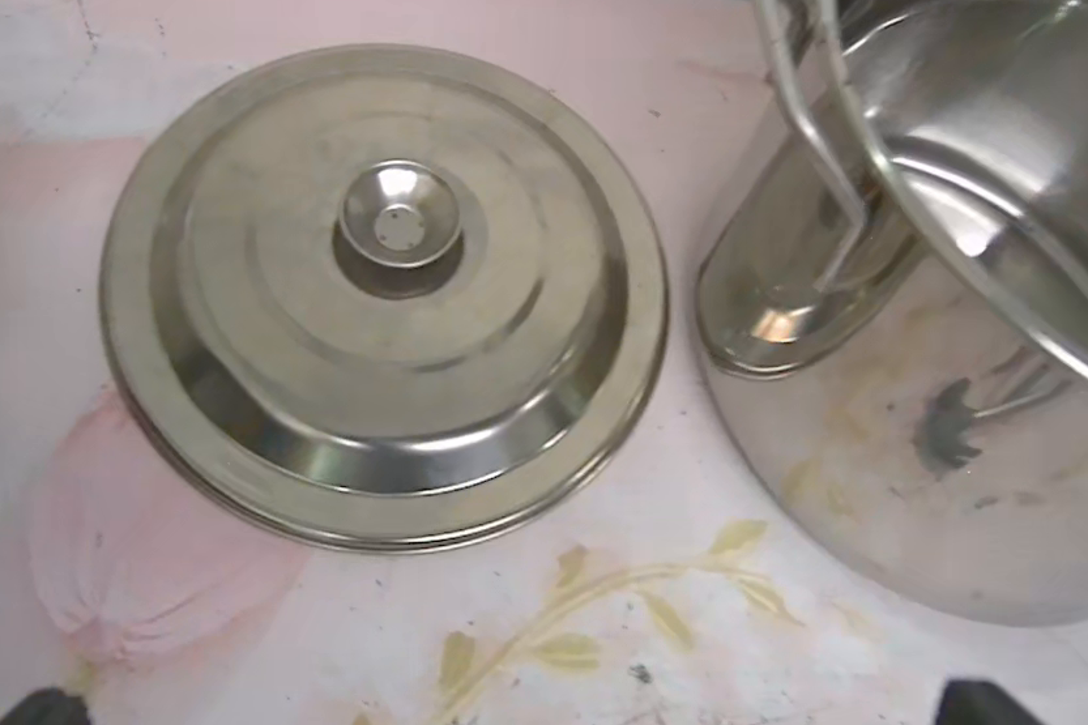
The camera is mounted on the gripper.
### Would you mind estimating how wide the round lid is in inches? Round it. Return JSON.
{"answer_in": 10}

